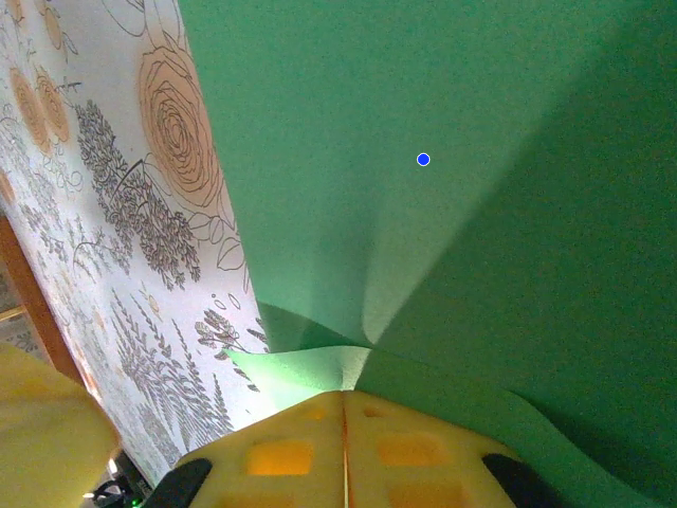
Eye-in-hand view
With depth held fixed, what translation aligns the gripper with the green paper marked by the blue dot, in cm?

Approximately 1 cm right and 6 cm up.

